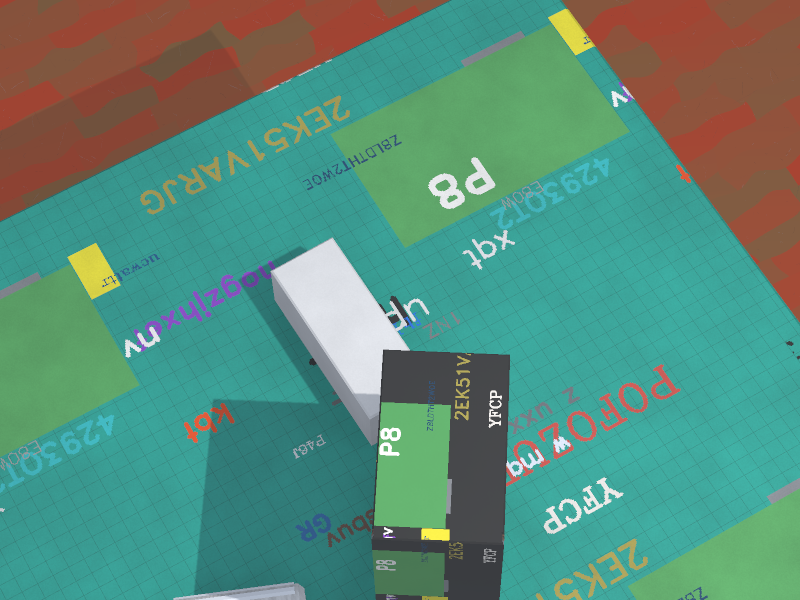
Question: What distance separates the box seen at (440, 476) from the camera (centimetres)? No need to be exact.
Answer: 101

Question: Can you tell me which is farther away, the spot at (157, 39) or the spot at (366, 325)?
Answer: spot at (157, 39)

Question: depth from camera for the block seen at (338, 327)
Measure in centimetres. No need to be exact.
Answer: 119

Question: Tell me: the spot at (437, 566) or the spot at (357, 411), which is nearer the camera?
Answer: spot at (437, 566)

Question: Need depth of the spot at (199, 585) from the camera. Measure in centimetres. No need to be exact.
Answer: 116

Question: The spot at (368, 431) is how far from the camera (centimetres)? No need to be exact.
Answer: 118

Question: If I drew a straight line from the block seen at (338, 327) to the box seen at (440, 476), how long would it be (centimetres)? No need to be exact.
Answer: 20

Question: At what distance from the camera does the spot at (180, 355) appear (centimetres)? No need to be exact.
Answer: 122

